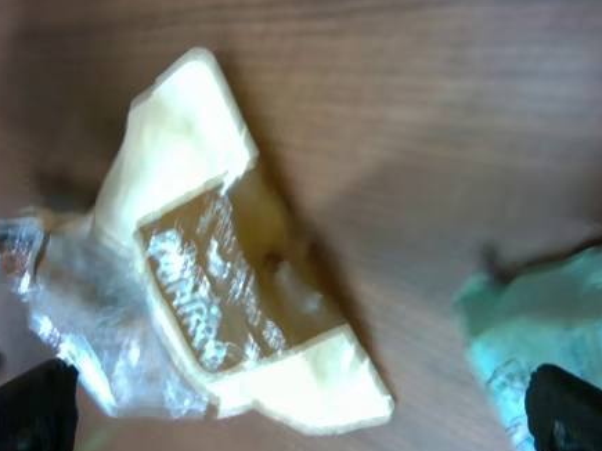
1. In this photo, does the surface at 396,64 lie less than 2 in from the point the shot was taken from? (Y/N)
N
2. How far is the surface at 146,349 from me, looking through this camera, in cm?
22 cm
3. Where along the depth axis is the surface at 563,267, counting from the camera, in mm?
119 mm
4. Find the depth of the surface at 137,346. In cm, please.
22 cm
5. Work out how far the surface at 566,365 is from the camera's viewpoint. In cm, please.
11 cm
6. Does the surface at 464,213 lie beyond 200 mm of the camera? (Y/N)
N
